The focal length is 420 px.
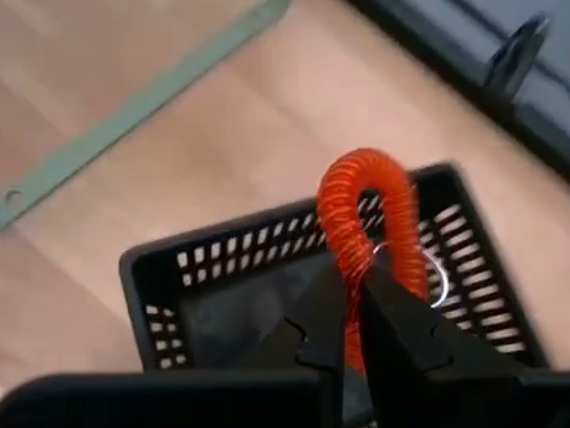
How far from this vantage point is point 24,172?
213mm

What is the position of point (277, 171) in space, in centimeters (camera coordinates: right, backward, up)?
(-0.4, -23.9, 2.4)

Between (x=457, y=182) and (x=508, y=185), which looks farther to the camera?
(x=508, y=185)

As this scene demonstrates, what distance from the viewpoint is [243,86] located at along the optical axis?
25.2 centimetres

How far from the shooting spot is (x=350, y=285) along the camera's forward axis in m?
0.10

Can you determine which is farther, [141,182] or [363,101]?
[363,101]

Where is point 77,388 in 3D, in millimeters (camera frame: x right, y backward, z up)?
(-17, -35, -14)

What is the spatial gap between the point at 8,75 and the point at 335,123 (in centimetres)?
17.7

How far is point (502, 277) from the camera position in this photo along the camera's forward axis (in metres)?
0.18

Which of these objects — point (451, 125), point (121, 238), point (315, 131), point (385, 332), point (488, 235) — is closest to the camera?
point (385, 332)

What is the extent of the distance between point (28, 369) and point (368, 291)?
0.17 m

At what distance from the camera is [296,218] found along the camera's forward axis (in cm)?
18.1

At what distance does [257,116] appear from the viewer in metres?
0.25

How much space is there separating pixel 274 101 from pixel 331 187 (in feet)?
0.52

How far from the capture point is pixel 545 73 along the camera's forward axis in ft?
1.00

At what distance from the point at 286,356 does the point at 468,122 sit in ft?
0.86

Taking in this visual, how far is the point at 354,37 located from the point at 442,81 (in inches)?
2.66

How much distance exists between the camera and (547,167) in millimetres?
275

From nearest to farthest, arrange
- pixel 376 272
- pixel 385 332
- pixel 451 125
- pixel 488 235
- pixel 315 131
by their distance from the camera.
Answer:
pixel 385 332, pixel 376 272, pixel 488 235, pixel 315 131, pixel 451 125

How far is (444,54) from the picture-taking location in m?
0.27

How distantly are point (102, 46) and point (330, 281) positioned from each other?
0.710 ft

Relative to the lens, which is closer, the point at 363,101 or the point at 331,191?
the point at 331,191

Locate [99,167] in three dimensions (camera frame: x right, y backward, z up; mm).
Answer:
(-93, -221, 23)
